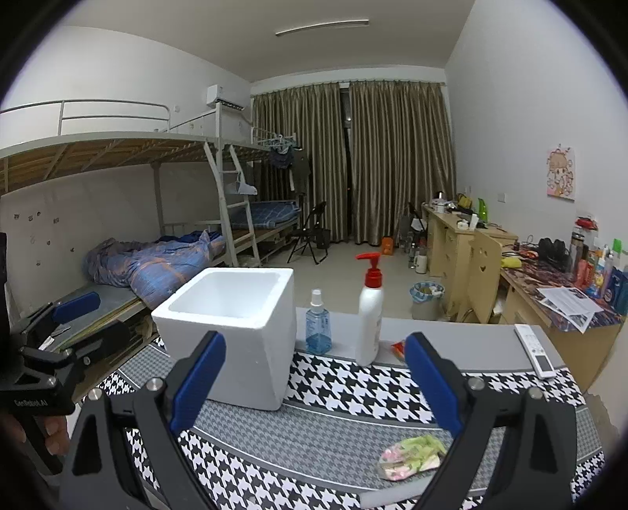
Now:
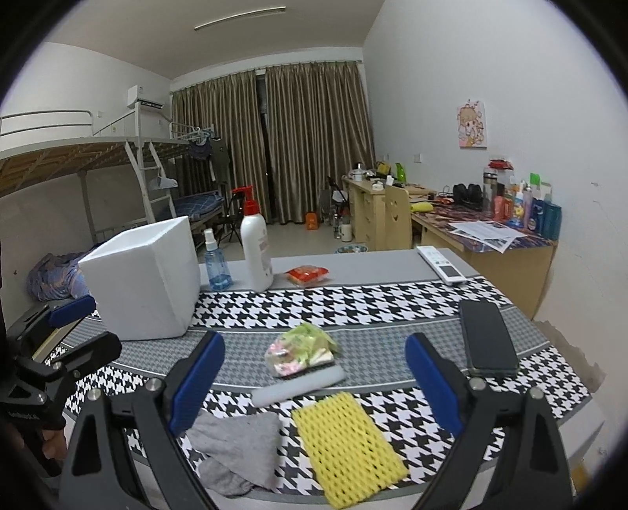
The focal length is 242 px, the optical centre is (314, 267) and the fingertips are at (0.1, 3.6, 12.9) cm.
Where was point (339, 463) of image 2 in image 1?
out of view
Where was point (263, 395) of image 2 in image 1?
[371, 498]
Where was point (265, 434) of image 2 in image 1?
out of view
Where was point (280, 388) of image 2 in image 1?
[387, 492]
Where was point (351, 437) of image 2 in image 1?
out of view
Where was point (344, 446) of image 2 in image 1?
out of view
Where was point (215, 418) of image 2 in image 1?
out of view
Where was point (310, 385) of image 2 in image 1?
[415, 490]
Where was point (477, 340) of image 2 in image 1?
[559, 453]
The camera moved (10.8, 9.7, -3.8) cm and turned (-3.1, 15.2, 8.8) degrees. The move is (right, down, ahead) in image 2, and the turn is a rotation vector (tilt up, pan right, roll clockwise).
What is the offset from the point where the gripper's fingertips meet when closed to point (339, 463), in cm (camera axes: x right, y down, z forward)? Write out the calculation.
In image 1: out of view, so can't triangulate
Depth ≈ 15.1 cm
Right of the camera ≈ 2.1 cm
Down from the camera ≈ 16.3 cm
Offset = (right, down, depth) - fingertips = (2.1, 16.3, 15.1) - (0.1, 3.6, 12.9) = (2.0, 12.7, 2.2) cm
Between the fingers? no
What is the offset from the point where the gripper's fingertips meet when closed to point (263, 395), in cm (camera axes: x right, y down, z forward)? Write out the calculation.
In image 1: (371, 498)
Lens distortion: too large to triangulate
Depth ≈ 22.9 cm
Right of the camera ≈ -5.5 cm
Down from the camera ≈ 13.7 cm
Offset = (right, down, depth) - fingertips = (-5.5, 13.7, 22.9) - (0.1, 3.6, 12.9) = (-5.6, 10.1, 10.0) cm
Between the fingers? no
